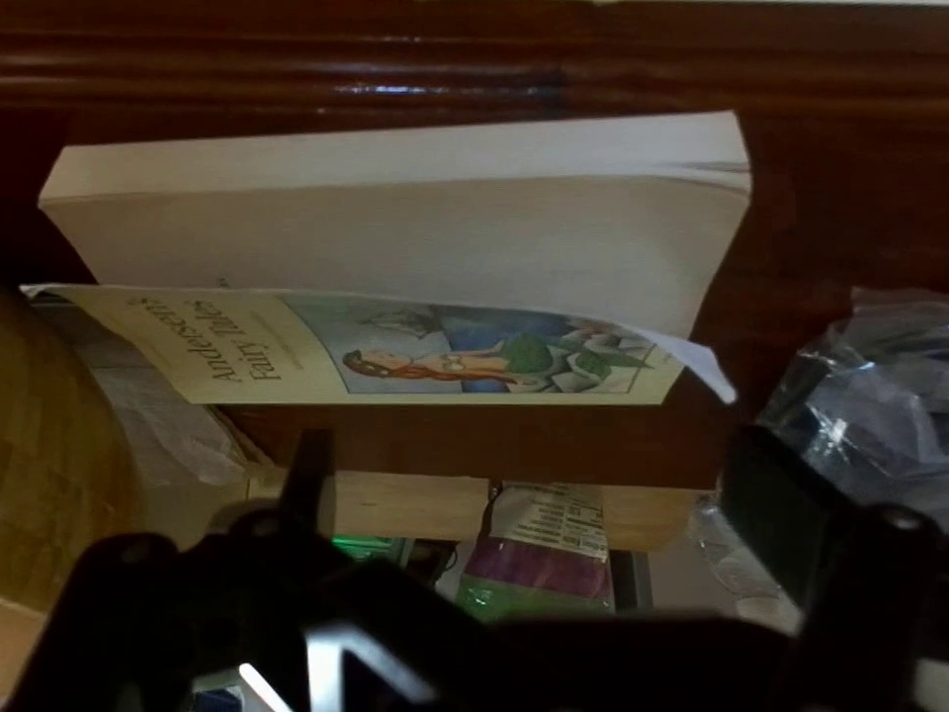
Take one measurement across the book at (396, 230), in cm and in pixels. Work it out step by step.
True span ≈ 20.0 cm
Edges: (41, 202), (722, 256)
Apparent span = sqrt((722 - 41)^2 + (256 - 202)^2) = 683 px
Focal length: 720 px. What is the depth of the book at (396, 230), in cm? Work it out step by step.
Depth = focal length * true span / apparent span = 720 * 20.0 / 683 = 21.1 cm
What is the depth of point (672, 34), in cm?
20.4
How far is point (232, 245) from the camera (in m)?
0.220
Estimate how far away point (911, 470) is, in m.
0.248
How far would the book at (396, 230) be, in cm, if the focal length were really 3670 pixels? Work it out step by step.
Depth = focal length * true span / apparent span = 3670 * 20.0 / 683 = 107.5 cm
